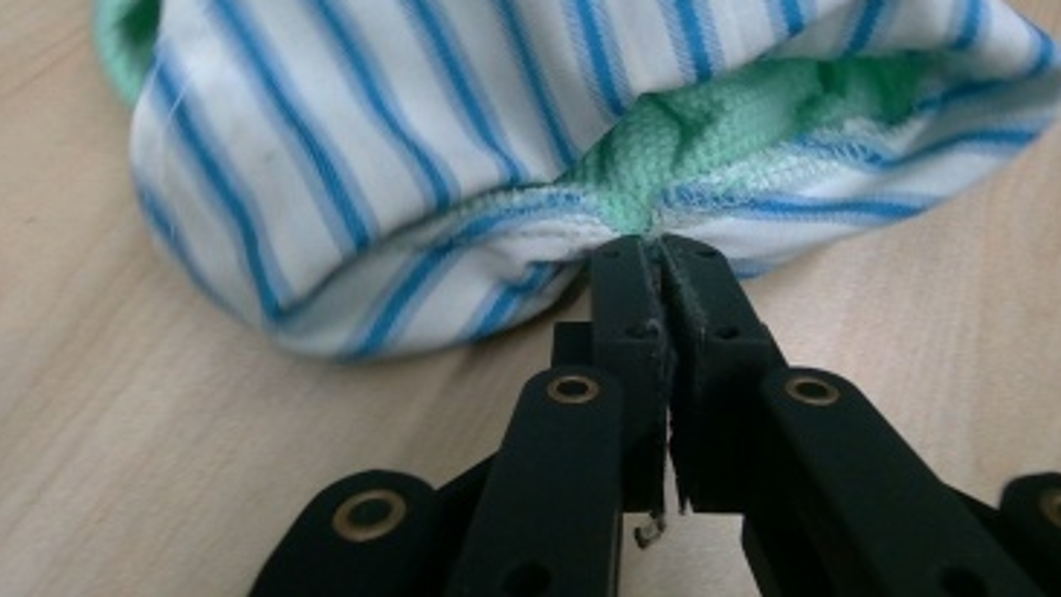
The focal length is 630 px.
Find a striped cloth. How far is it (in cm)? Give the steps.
Location: (471, 85)
Edges: (134, 128), (1042, 128)
Size in the image = 1042 - 134 = 908 px
Actual size ≈ 13.1 cm
Distance from the camera = focal length × actual size / size in the image = 630 × 13.1 / 908 = 9.1 cm
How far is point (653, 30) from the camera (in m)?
0.099
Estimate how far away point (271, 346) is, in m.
0.106
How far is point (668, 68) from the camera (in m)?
0.100
